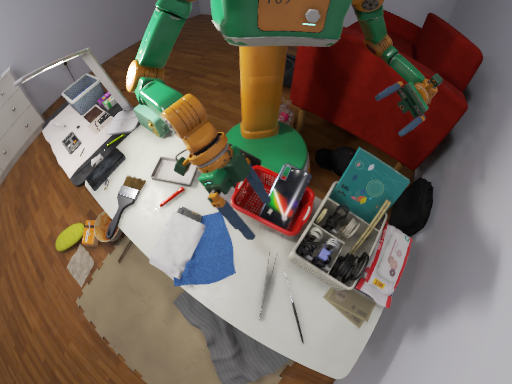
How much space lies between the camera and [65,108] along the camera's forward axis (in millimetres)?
820

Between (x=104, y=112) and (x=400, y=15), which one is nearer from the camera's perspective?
(x=104, y=112)

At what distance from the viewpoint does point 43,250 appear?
750mm

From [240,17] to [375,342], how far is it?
99.5 cm

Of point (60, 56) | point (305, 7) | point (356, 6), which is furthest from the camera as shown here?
point (60, 56)

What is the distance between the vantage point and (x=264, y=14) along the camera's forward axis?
0.936 feet

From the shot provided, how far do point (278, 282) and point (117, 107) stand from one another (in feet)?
3.160

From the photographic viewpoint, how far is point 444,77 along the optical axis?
1.667ft

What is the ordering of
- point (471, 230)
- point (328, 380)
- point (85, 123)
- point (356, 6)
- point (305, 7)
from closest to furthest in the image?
1. point (305, 7)
2. point (356, 6)
3. point (471, 230)
4. point (328, 380)
5. point (85, 123)

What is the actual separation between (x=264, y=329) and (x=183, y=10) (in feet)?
2.187

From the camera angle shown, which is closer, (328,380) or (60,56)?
(328,380)

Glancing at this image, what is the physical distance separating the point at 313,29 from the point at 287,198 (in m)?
0.395

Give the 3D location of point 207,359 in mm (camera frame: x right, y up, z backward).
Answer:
(-181, -625, -607)

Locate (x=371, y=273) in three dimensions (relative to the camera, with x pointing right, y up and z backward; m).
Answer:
(0.261, -0.184, -0.408)

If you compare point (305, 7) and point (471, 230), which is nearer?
point (305, 7)

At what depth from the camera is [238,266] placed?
486mm

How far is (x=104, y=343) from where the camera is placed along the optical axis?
1.933ft

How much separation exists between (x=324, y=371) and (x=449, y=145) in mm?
1062

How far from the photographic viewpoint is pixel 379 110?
2.351 ft

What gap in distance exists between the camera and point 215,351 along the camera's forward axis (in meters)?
0.619

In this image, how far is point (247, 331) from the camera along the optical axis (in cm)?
41.2

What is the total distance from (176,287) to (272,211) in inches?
20.60

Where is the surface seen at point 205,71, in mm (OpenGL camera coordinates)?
(-397, 948, -1458)
